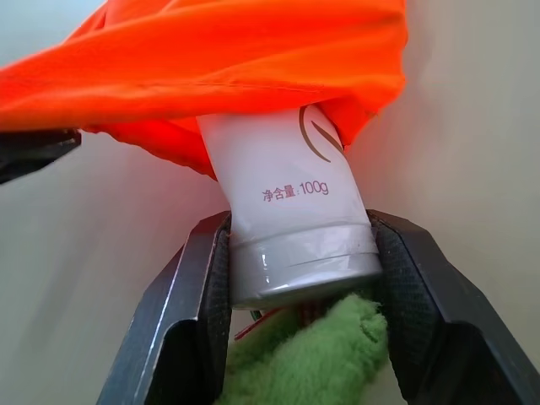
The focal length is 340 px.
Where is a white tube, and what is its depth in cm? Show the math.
Position in the image: (283, 202)
Endpoints: (275, 114), (308, 296)
Span in pixels = √((308 − 275)² + (296 − 114)²) = 185 px
True span ≈ 4.7 cm
Distance from the camera = focal length × true span / span in pixels = 340 × 4.7 / 185 = 8.6 cm
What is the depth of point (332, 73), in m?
0.09
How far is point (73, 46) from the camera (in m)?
0.08
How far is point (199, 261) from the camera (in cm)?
6.8
